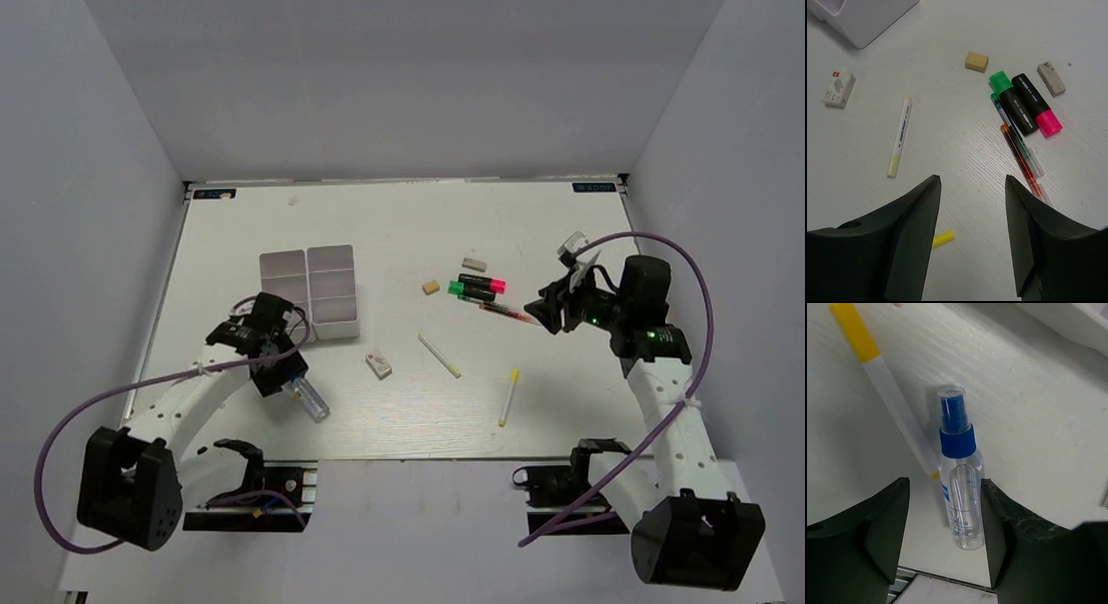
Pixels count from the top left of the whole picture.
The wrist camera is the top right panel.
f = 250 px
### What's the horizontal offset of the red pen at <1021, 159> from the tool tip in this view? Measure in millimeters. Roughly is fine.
right 59

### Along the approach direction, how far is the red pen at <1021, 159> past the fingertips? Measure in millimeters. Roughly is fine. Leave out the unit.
128

